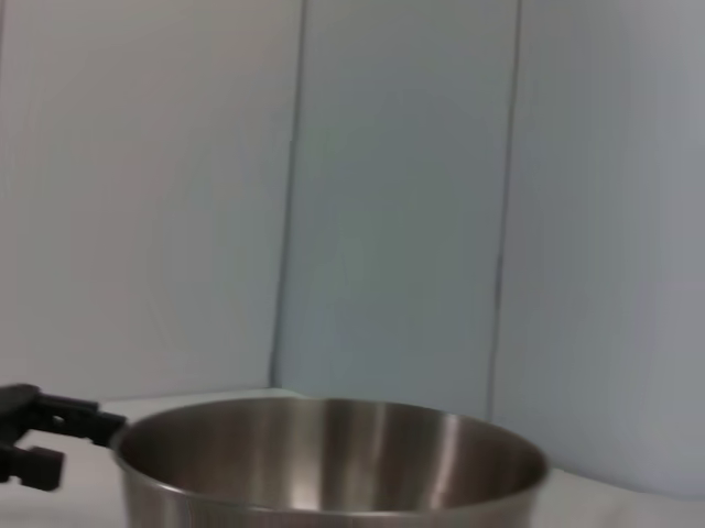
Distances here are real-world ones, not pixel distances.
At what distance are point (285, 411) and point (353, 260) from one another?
461 mm

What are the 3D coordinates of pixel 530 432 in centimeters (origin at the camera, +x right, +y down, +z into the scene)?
(18.2, 18.0, 71.8)

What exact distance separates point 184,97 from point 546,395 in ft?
1.90

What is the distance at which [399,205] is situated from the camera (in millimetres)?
856

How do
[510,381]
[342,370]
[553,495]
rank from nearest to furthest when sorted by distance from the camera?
[553,495]
[510,381]
[342,370]

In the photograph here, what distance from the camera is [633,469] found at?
63.4 cm

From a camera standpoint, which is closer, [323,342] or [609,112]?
[609,112]

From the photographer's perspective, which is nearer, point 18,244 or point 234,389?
point 18,244

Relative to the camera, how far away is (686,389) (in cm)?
59.9

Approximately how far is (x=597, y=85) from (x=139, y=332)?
61.5 cm

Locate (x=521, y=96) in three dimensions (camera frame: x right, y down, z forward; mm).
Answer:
(177, -186, 737)

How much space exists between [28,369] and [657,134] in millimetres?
724

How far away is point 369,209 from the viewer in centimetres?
89.2

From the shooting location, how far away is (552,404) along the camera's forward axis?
700mm

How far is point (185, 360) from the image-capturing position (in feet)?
2.97

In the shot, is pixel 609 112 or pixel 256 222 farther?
pixel 256 222

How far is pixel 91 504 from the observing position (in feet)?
1.71

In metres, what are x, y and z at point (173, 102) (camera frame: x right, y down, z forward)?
(-0.240, -0.210, 0.865)

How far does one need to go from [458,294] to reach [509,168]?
0.16m

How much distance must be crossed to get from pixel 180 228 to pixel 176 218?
0.045 ft

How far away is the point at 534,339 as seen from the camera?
717mm

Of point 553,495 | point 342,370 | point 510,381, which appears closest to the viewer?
point 553,495

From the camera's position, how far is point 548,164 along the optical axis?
71.2 cm
